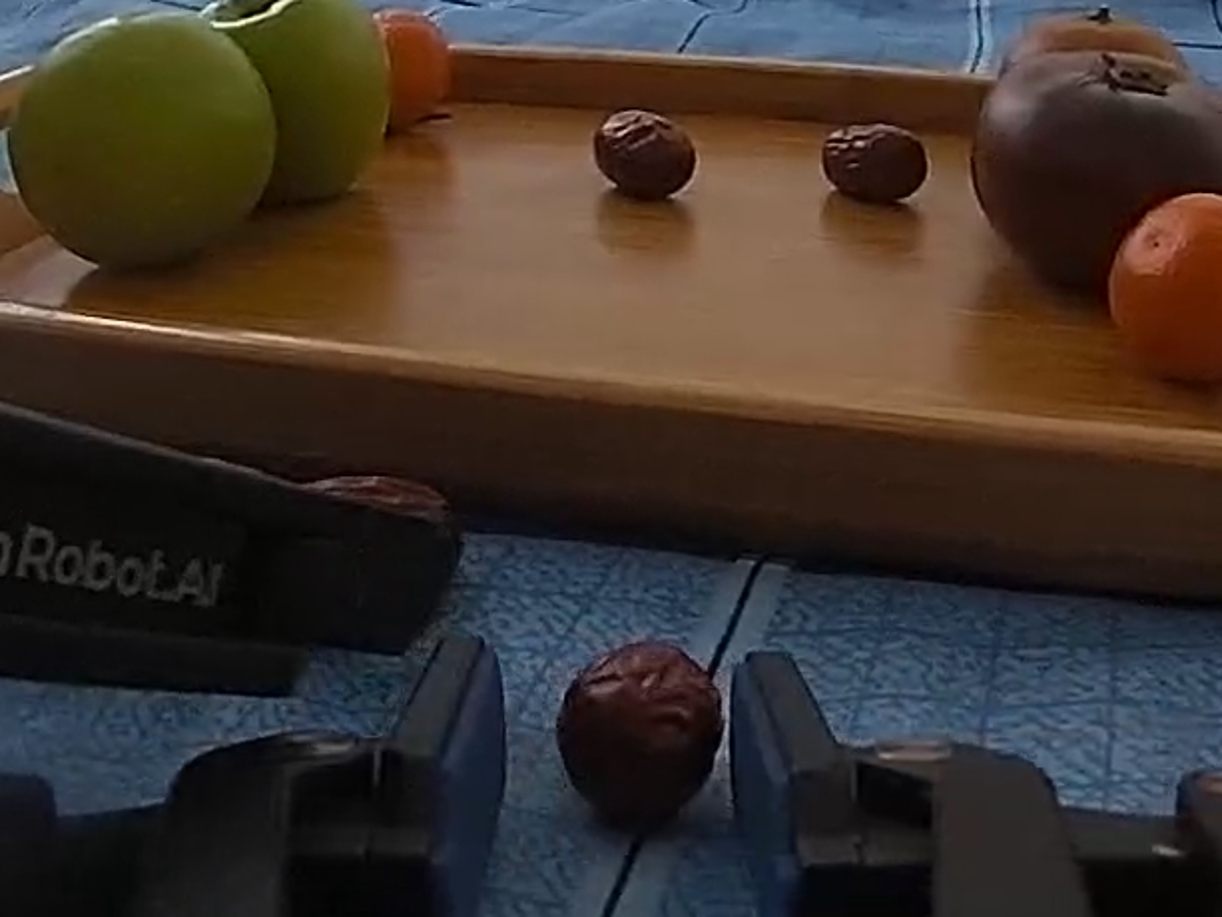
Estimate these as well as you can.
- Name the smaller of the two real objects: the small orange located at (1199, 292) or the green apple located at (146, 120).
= small orange
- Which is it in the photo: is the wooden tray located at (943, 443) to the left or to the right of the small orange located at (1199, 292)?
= left
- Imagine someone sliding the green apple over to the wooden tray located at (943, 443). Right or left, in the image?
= right
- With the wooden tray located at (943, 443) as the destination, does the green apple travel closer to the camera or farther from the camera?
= closer
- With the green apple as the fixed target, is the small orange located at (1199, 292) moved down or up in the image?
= up
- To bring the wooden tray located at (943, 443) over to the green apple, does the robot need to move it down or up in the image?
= up
